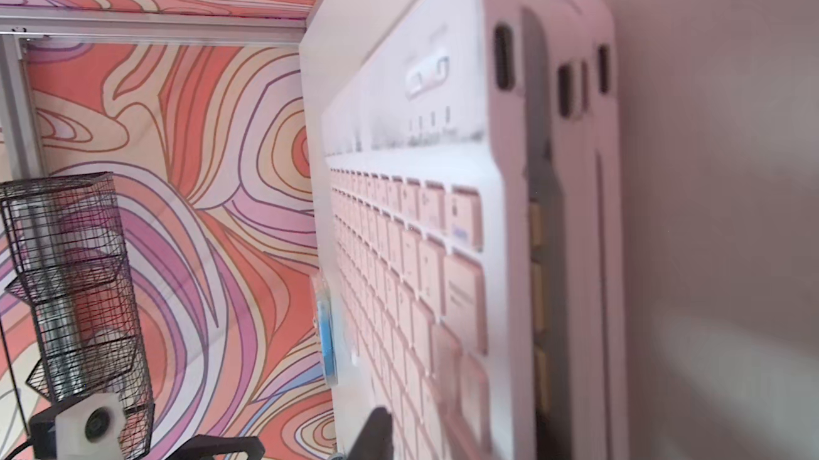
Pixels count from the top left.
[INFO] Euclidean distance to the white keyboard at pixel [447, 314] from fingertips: 2.4 cm
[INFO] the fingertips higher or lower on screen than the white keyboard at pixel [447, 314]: lower
